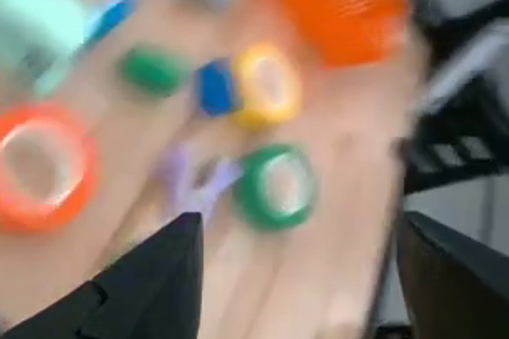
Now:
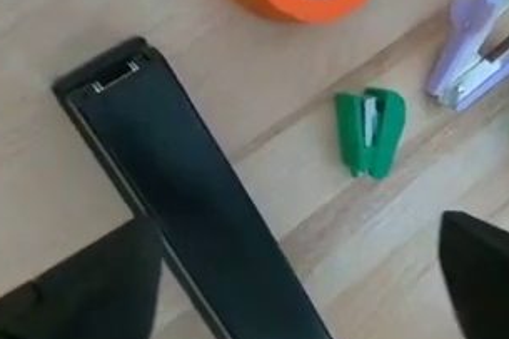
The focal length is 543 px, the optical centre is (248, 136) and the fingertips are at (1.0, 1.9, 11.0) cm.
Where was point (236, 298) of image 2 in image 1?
out of view
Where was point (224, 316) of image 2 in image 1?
out of view
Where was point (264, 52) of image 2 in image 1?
[35, 260]
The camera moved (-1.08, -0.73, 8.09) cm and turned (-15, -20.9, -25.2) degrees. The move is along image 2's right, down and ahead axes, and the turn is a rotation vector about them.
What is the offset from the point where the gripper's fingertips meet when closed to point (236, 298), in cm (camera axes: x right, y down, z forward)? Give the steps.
Same point in image 1: out of view, so can't triangulate
Depth by eye ≈ 19.5 cm
Right of the camera = (x - centre x) · depth / focal length = (236 - 248) · 19.5 / 543 = -0.4 cm
Down from the camera = (y - centre y) · depth / focal length = (298 - 136) · 19.5 / 543 = 5.8 cm
From the fingertips = (right, down, depth) - fingertips = (-0.4, 5.8, 19.5) - (1.0, 1.9, 11.0) = (-1.4, 3.9, 8.5) cm
Between the fingers? no
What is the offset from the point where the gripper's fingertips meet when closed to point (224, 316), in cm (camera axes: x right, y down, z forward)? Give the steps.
Same point in image 1: out of view, so can't triangulate
Depth by eye ≈ 19.4 cm
Right of the camera = (x - centre x) · depth / focal length = (224 - 248) · 19.4 / 543 = -0.9 cm
Down from the camera = (y - centre y) · depth / focal length = (316 - 136) · 19.4 / 543 = 6.4 cm
From the fingertips = (right, down, depth) - fingertips = (-0.9, 6.4, 19.4) - (1.0, 1.9, 11.0) = (-1.9, 4.5, 8.4) cm
Between the fingers? no
